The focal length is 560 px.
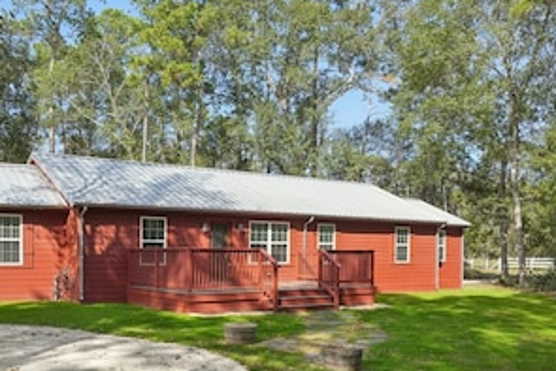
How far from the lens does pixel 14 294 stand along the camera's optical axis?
48.5ft

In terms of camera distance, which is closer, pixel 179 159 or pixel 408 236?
pixel 408 236

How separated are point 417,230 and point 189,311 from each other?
1214 centimetres

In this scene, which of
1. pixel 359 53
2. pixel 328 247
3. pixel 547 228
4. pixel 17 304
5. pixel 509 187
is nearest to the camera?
pixel 17 304

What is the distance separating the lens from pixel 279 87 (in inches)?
1502

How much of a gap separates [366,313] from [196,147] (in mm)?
24139

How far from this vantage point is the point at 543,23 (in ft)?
98.6

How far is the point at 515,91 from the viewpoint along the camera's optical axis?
29.7 m

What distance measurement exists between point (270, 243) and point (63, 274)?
674 centimetres

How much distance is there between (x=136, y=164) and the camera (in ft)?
64.4

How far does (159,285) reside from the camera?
46.6ft

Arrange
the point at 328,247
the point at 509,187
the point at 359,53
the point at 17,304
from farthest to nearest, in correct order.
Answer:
the point at 359,53 → the point at 509,187 → the point at 328,247 → the point at 17,304

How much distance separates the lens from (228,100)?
127ft

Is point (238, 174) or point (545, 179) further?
point (545, 179)

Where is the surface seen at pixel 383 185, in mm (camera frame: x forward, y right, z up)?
(41942, 7277, -116)

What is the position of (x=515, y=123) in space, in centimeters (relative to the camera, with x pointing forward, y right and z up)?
(3000, 1138, 294)

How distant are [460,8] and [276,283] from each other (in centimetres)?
2251

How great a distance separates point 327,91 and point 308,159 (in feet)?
16.8

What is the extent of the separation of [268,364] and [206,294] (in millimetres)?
5897

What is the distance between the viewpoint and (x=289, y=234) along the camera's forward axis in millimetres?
18905

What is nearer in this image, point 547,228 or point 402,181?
point 547,228

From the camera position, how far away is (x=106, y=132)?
32.4 meters

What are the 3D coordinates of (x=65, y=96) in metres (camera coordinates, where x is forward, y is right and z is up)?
(31.93, -12.68, 5.26)
